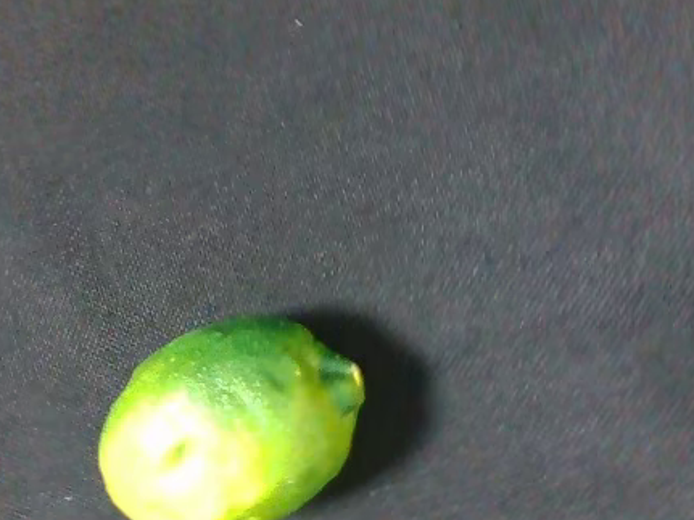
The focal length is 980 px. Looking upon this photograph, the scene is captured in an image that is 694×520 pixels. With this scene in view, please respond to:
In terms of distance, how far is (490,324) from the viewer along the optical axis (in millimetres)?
314

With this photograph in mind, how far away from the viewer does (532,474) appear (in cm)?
31.4

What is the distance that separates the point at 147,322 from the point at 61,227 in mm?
44

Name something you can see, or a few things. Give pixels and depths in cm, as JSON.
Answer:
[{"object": "lime", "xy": [229, 427], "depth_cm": 26.7}]

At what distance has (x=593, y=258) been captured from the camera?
30.8 cm

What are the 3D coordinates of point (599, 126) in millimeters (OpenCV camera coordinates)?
(76, -40, 306)

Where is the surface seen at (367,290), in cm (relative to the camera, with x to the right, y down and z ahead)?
(0.7, 1.0, 31.9)

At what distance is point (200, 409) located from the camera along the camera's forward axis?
0.269 metres

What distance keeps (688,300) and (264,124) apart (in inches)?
5.61

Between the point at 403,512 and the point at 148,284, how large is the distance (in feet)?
0.375

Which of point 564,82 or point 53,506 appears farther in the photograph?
point 53,506

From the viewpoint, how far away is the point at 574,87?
307 mm

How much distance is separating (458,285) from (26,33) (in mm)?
168

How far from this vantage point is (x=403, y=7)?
1.028 ft

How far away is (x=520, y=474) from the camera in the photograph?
1.032 ft

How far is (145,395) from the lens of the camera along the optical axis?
27.7 cm
